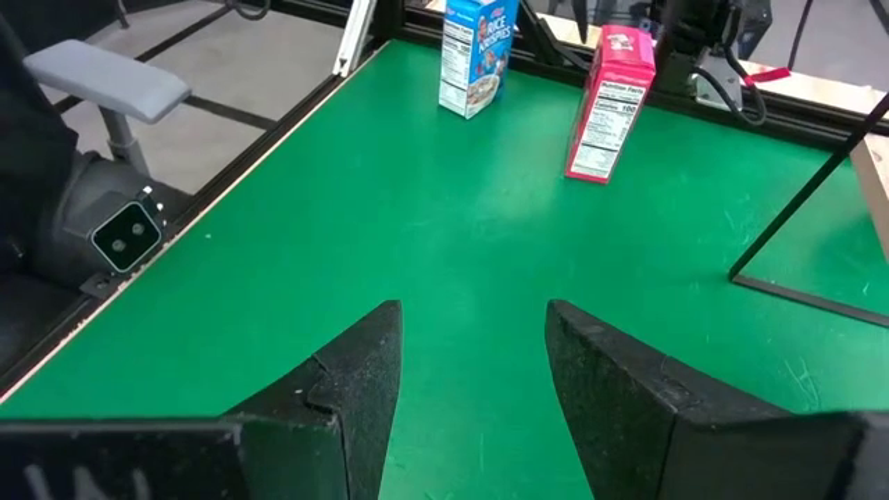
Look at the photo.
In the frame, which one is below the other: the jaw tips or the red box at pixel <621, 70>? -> the jaw tips
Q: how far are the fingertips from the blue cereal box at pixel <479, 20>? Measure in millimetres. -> about 384 mm
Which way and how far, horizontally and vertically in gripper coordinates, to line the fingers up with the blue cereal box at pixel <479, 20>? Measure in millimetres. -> right by 25 mm and up by 107 mm
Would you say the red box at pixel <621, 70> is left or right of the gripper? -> right
